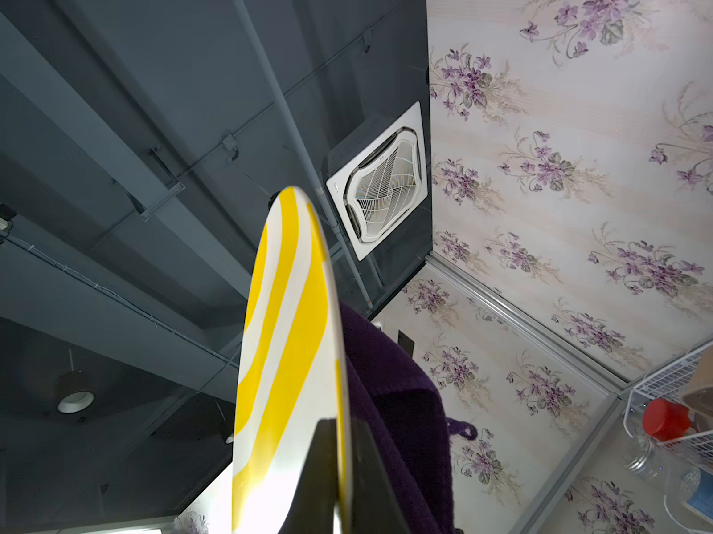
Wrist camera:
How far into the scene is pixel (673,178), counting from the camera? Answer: Close to 41.4 cm.
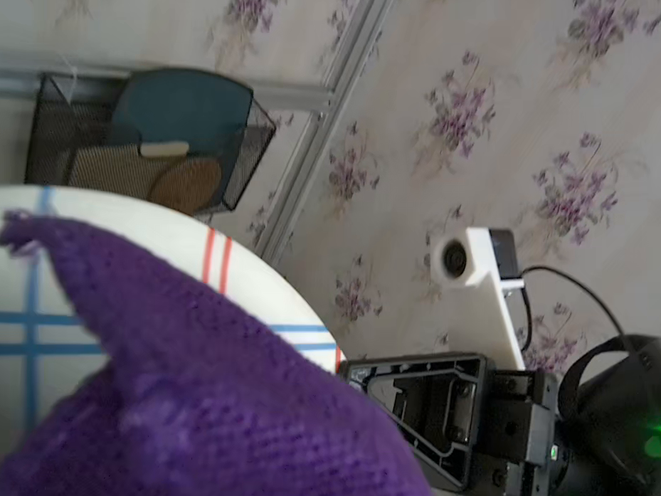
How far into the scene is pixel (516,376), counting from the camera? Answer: Close to 24.7 cm.
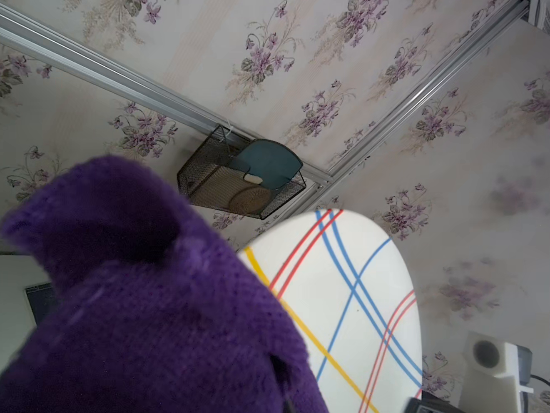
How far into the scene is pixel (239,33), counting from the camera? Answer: Close to 44.5 cm.
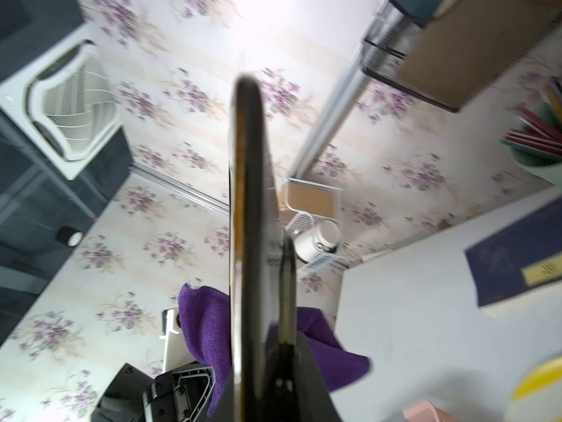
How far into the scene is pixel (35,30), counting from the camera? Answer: Close to 153.9 cm.
